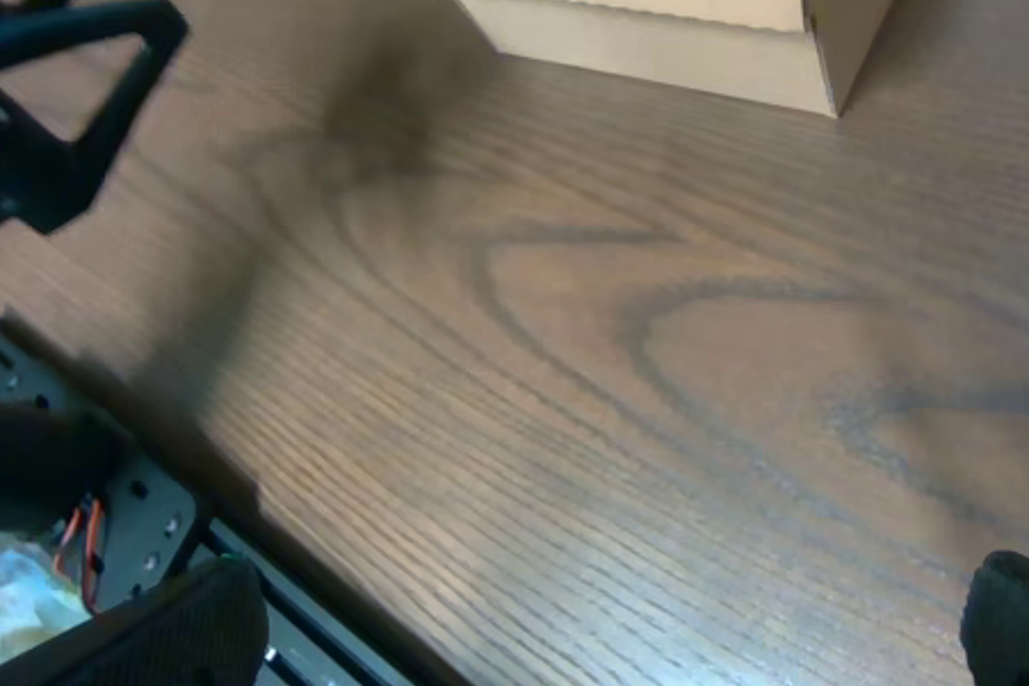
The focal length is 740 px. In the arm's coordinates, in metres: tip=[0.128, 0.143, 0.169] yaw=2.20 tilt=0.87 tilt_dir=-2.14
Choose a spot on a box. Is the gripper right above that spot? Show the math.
Box: pixel (735, 14)
Spot straight below the gripper: (822, 620)
Offset right in the image ≈ 0.001 m
Offset up in the image ≈ 0.197 m
Image right, in the arm's axes = (cos(yaw), sin(yaw)) = (cos(2.20), sin(2.20)) = (-0.589, 0.808)
Image up, in the arm's axes = (-sin(yaw), cos(yaw)) = (-0.808, -0.589)
Move = offset right × image right + offset up × image up = 0.001 × (-0.589, 0.808) + 0.197 × (-0.808, -0.589) = (-0.160, -0.115) m
Target = tip + move = (0.128, 0.143) + (-0.160, -0.115) = (-0.032, 0.028) m
Distance to move = √((-0.160)² + (-0.115)²) = 0.197 m
Lined up (within 0.02 m)? 0.197 ≥ 0.02, so no
